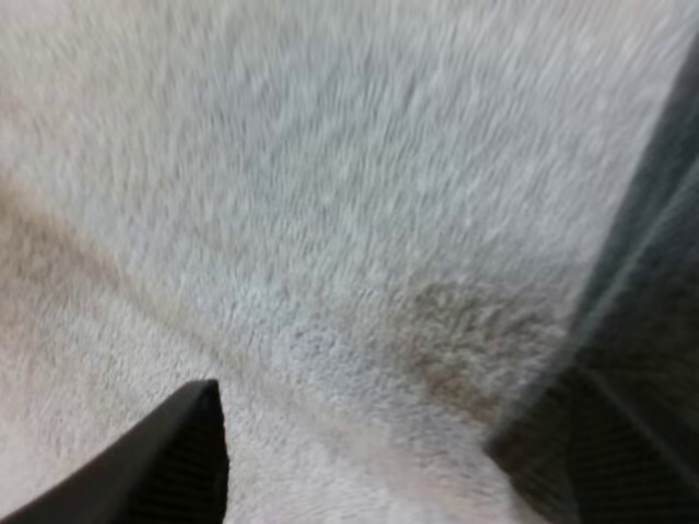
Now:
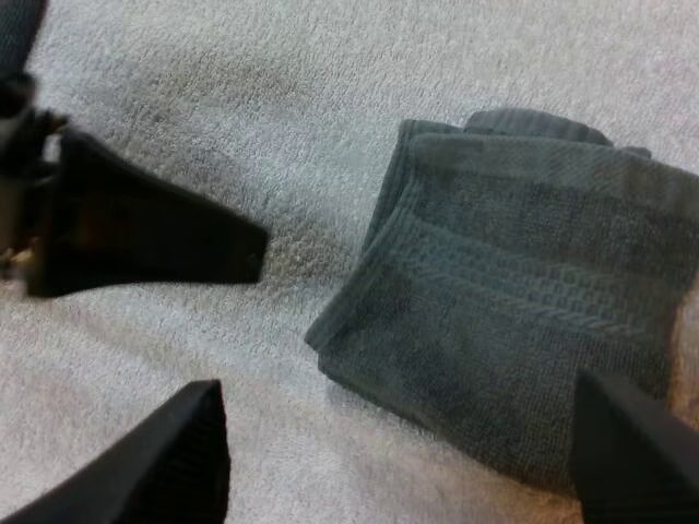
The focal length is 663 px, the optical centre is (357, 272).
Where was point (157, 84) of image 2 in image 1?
out of view
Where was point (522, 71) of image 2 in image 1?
out of view
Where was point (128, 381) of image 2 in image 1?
hidden
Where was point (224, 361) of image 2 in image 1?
[333, 395]
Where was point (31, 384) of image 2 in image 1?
[63, 370]
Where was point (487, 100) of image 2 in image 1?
out of view
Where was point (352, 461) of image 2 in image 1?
out of view
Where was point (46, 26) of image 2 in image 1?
out of view
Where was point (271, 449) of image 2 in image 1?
out of view
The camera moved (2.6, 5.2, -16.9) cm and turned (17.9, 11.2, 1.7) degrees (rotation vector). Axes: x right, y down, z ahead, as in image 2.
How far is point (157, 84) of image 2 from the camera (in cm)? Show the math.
Same point in image 1: out of view, so can't triangulate
Depth by eye ≈ 40.9 cm
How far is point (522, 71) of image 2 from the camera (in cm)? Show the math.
Same point in image 1: out of view, so can't triangulate
Depth by eye ≈ 34.7 cm
